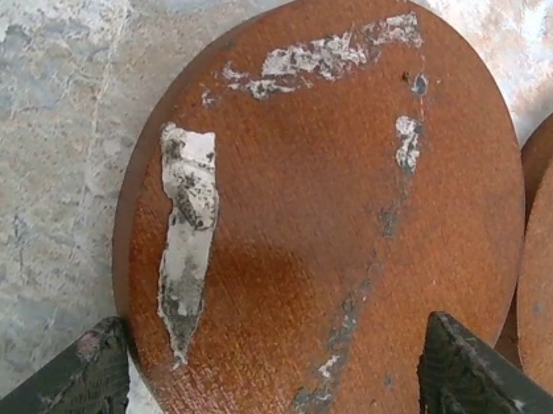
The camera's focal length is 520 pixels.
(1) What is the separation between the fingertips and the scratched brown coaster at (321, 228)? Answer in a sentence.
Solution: The scratched brown coaster at (321, 228) is located 24 mm from the end effector's fingertips.
